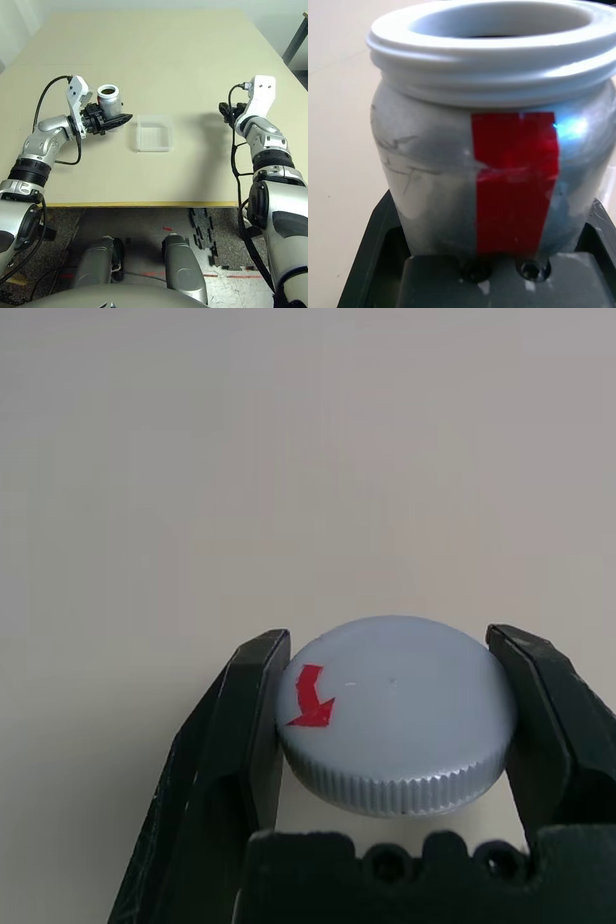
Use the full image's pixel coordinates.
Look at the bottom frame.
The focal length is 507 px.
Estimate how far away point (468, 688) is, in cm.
10.1
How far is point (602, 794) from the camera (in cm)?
7.6
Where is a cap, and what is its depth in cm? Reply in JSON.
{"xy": [394, 711], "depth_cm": 9.6}
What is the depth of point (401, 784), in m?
0.086
